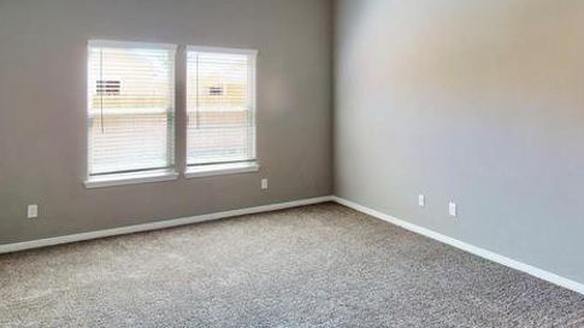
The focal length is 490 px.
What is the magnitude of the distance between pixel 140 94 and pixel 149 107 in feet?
0.56

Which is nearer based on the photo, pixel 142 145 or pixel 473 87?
pixel 473 87

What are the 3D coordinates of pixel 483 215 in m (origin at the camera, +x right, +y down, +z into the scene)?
(1.63, 0.41, 4.23)

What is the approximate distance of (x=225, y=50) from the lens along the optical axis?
5.28m

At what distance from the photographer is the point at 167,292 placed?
362 cm

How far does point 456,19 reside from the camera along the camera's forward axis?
424cm

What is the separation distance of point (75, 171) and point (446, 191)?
3478 millimetres

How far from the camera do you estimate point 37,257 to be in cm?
434

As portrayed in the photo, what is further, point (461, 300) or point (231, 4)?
point (231, 4)

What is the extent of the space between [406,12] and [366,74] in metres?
0.90

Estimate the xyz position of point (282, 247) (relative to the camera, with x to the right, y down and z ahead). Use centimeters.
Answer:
(-8, 72, 454)

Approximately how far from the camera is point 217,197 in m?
5.48

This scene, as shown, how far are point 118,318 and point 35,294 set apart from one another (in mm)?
783

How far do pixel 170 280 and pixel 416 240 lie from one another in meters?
2.26

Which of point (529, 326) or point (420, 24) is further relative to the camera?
point (420, 24)

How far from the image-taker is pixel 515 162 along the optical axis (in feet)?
12.8

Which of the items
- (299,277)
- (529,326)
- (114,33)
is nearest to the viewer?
(529,326)

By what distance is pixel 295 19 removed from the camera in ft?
18.6

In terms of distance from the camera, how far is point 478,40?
405 centimetres

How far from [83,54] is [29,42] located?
458mm

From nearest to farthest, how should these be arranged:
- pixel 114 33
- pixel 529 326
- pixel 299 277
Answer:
pixel 529 326, pixel 299 277, pixel 114 33

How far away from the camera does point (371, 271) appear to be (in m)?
3.94

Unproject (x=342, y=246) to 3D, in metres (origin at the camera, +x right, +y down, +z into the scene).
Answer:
(0.46, 0.71, 4.56)
